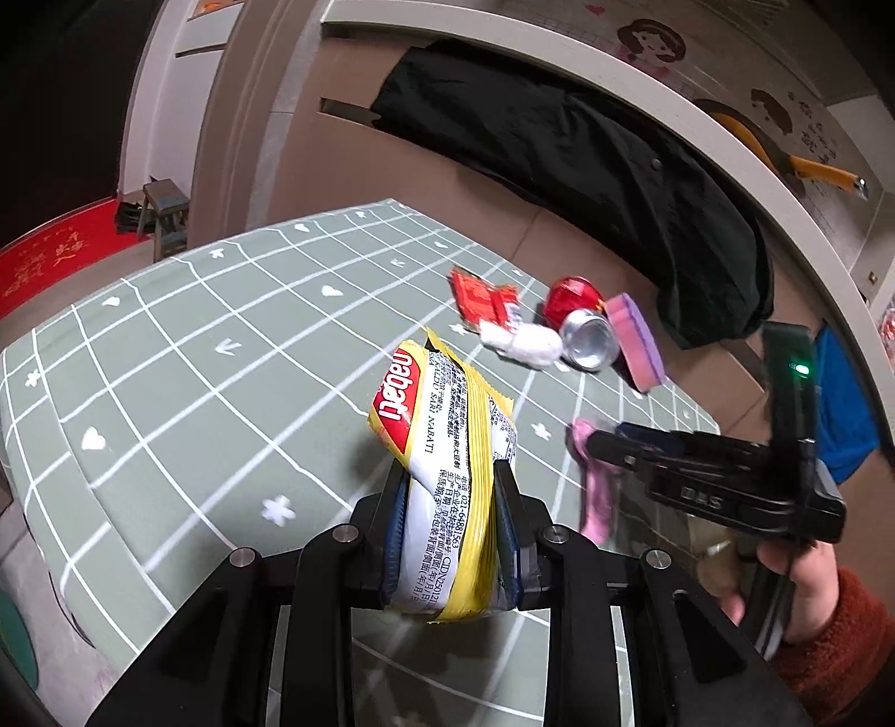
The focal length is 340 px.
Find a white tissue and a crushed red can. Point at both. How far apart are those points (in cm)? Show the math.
White tissue: pixel (536, 347), depth ≈ 26.9 cm
Crushed red can: pixel (570, 293), depth ≈ 33.9 cm
Difference in the image plane ≈ 8.6 cm
Depth difference = 33.9 − 26.9 = 7.0 cm
Distance = √(difference in the image plane² + depth difference²) = √(8.6² + 7.0²) = 11.1 cm
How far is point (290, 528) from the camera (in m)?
0.122
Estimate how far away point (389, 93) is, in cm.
38.1
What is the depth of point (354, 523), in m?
0.085
